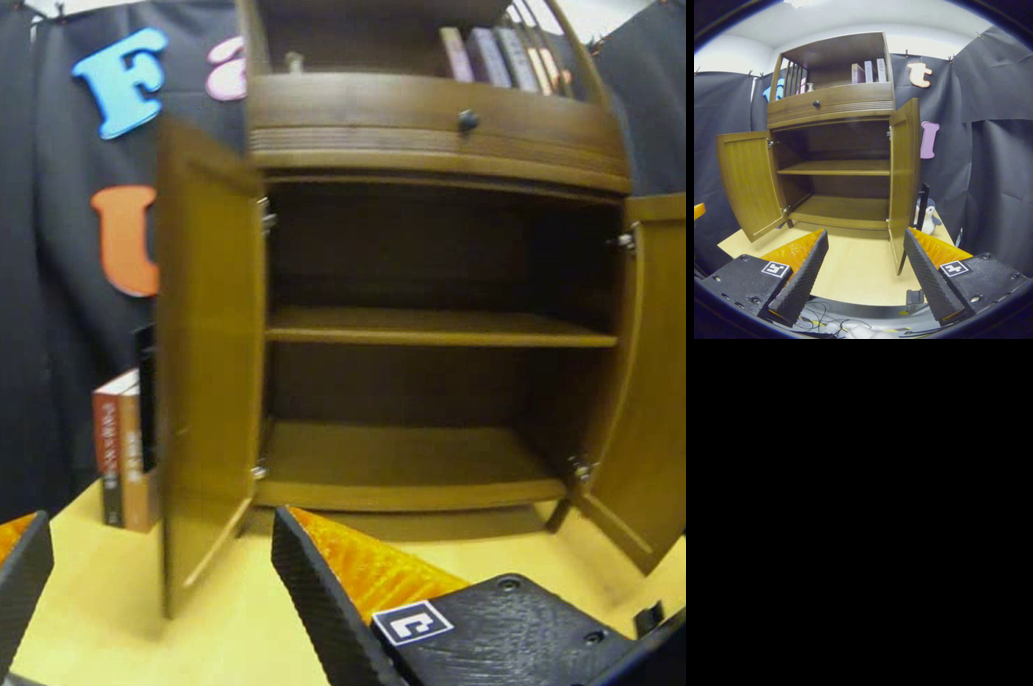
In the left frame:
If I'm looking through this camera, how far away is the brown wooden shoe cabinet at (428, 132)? 19.0 in
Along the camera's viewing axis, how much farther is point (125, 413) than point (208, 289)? 7.2 in
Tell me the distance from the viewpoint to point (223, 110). 34.1 in
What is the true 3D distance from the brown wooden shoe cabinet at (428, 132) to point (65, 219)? 32.3 in
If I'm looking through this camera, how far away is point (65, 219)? 32.8 in
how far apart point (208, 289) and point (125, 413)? 11.8 in
